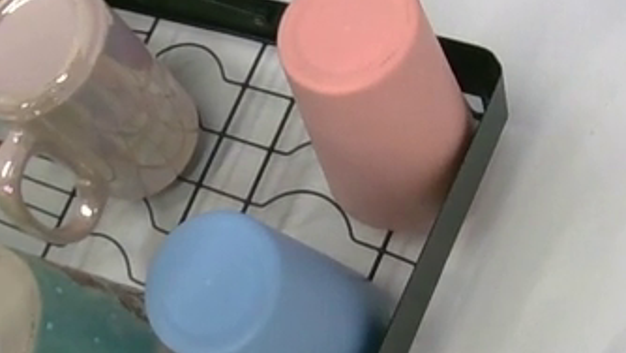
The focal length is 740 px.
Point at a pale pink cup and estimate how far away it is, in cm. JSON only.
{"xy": [385, 111], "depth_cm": 30.5}
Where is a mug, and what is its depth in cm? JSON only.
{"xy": [64, 72], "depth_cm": 36.3}
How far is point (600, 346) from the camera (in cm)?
37.3
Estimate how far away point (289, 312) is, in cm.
28.4
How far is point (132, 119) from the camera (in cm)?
40.9
